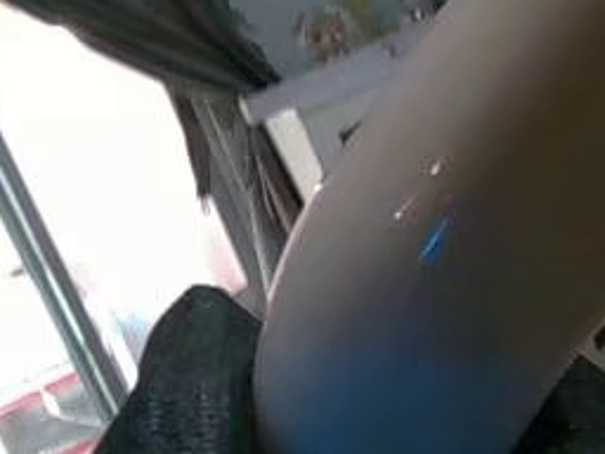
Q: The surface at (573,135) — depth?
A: It's about 6.1 centimetres away.
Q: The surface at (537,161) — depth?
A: It's 6.2 centimetres away.
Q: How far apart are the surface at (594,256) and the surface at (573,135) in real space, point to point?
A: I'd say 0.8 centimetres.
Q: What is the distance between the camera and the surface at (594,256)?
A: It's 6.4 centimetres away.
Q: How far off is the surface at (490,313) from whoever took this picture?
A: About 6.4 centimetres.
